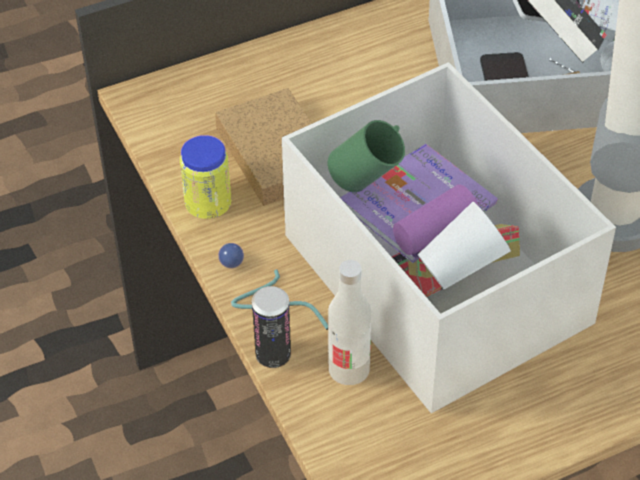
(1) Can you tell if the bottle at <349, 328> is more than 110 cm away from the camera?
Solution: Yes.
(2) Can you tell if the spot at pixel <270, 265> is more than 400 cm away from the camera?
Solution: No.
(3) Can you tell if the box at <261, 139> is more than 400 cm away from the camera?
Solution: No.
